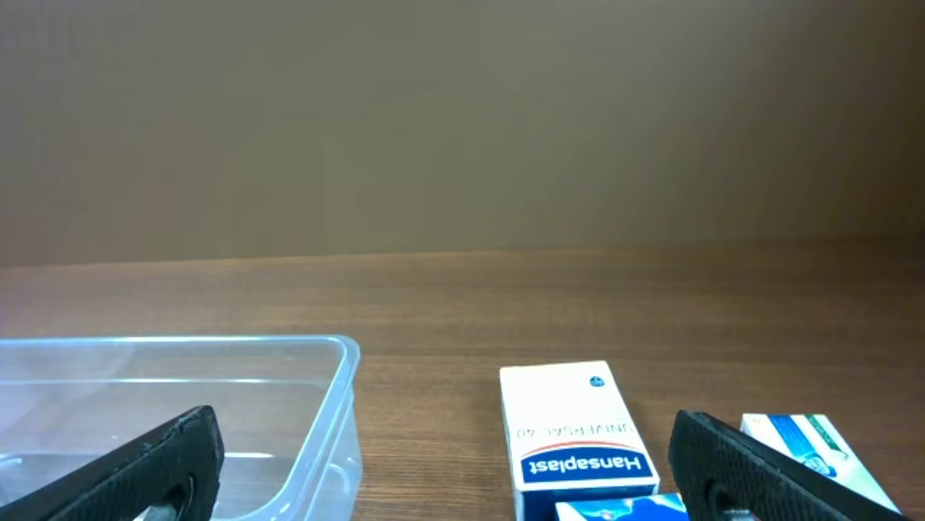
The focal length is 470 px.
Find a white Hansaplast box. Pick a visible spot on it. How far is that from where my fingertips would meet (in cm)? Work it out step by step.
Where the fingertips would meet: at (457, 431), depth ≈ 9.5 cm
White Hansaplast box: at (580, 458), depth ≈ 27.3 cm
Ahead = object depth - fingertip depth = 27.3 - 9.5 = 17.8 cm
Right of the fingertips ≈ 7.2 cm
Down from the fingertips ≈ 8.2 cm
Distance = √(ahead² + right² + down²) = √(17.8² + 7.2² + 8.2²) = 20.9 cm
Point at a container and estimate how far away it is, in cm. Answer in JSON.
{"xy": [91, 390], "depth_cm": 31.8}
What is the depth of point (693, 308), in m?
0.476
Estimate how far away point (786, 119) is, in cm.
54.4
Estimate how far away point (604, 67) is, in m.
0.528
